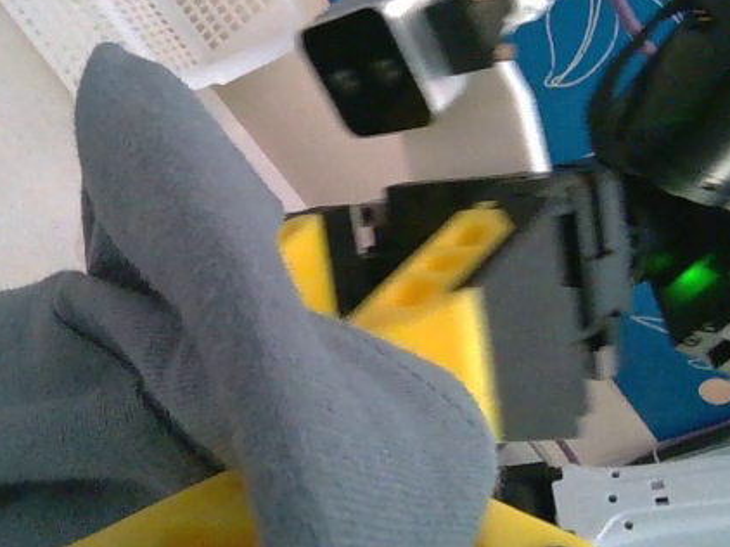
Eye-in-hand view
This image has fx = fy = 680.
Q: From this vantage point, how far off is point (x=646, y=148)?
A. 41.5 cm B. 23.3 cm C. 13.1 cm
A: B
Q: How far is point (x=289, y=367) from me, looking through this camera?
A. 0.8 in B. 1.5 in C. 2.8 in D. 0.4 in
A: C
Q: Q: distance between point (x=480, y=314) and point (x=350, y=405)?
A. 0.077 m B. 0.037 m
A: A
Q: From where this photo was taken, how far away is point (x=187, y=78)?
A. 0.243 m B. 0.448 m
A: B
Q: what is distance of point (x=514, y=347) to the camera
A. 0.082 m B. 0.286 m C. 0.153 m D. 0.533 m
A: C
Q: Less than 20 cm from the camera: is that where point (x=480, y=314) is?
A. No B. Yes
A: B
